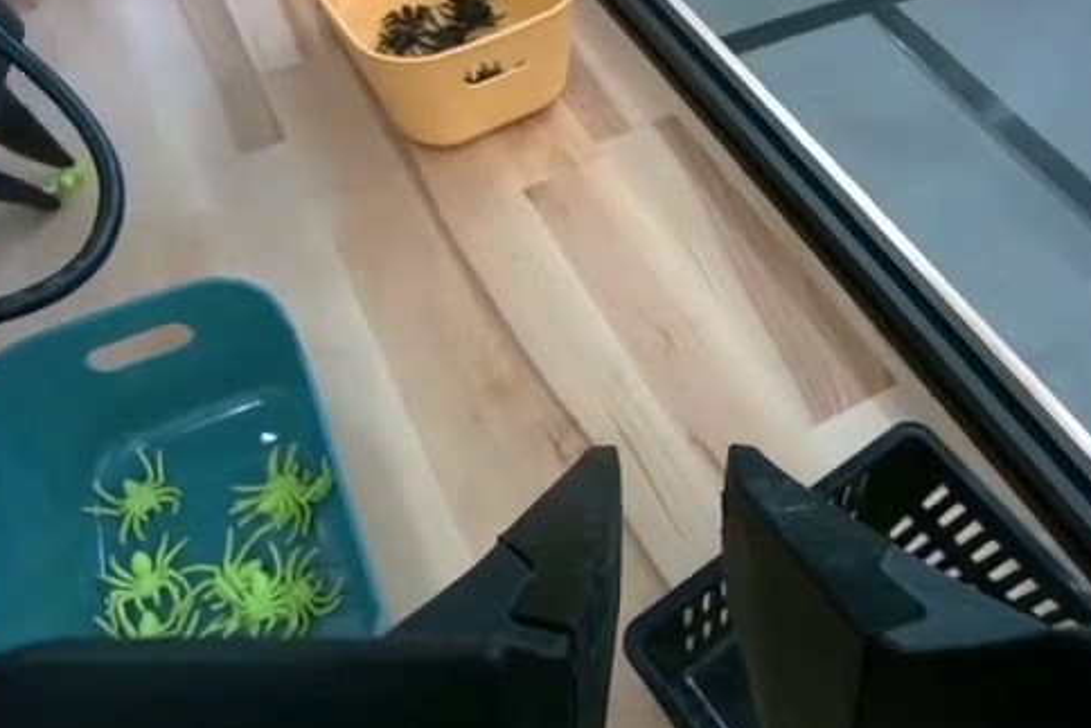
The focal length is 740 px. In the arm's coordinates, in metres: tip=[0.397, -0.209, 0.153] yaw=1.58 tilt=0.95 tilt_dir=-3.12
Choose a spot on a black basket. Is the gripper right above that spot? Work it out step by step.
Black basket: pixel (918, 483)
Spot straight below the gripper: (662, 647)
Offset right in the image ~ 0.081 m
Offset up in the image ~ 0.049 m
Image right, in the arm's axes = (cos(yaw), sin(yaw)) = (cos(1.58), sin(1.58)) = (-0.009, 1.000)
Image up, in the arm's axes = (-sin(yaw), cos(yaw)) = (-1.000, -0.009)
Move = offset right * image right + offset up * image up = 0.081 * (-0.009, 1.000) + 0.049 * (-1.000, -0.009) = (-0.050, 0.081) m
Goal = tip + move = (0.397, -0.209) + (-0.050, 0.081) = (0.347, -0.128) m
Distance to move = sqrt((-0.050)**2 + 0.081**2) = 0.095 m
Lined up (within 0.02 m)? 0.095 >= 0.02, so no
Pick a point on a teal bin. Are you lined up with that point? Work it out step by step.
Teal bin: pixel (125, 483)
Spot straight below the gripper: (662, 647)
Offset right in the image ~ -0.189 m
Offset up in the image ~ 0.064 m
Image right, in the arm's axes = (cos(yaw), sin(yaw)) = (cos(1.58), sin(1.58)) = (-0.009, 1.000)
Image up, in the arm's axes = (-sin(yaw), cos(yaw)) = (-1.000, -0.009)
Move = offset right * image right + offset up * image up = -0.189 * (-0.009, 1.000) + 0.064 * (-1.000, -0.009) = (-0.062, -0.190) m
Goal = tip + move = (0.397, -0.209) + (-0.062, -0.190) = (0.335, -0.399) m
Distance to move = sqrt((-0.062)**2 + (-0.190)**2) = 0.200 m
Lined up (within 0.02 m)? 0.200 >= 0.02, so no
